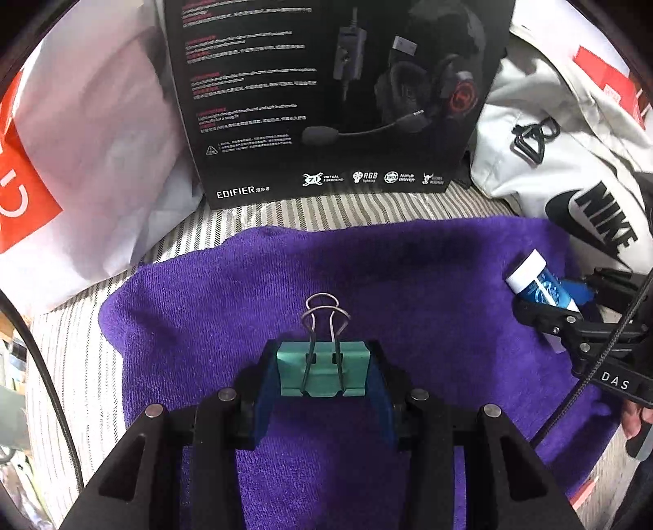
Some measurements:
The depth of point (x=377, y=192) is 19.6 cm.
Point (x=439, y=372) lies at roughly 12.5 cm from the camera.
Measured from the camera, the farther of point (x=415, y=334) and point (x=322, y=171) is point (x=322, y=171).
